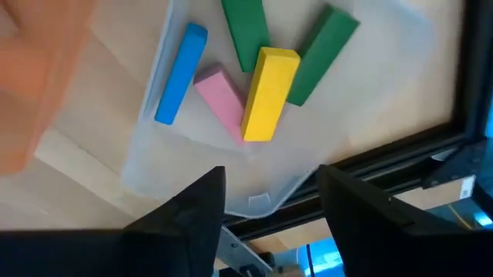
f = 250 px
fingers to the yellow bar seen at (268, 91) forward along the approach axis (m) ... 0.087
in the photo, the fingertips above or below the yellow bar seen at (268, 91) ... below
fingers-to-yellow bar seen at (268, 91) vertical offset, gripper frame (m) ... up 0.023
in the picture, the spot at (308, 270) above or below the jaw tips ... below
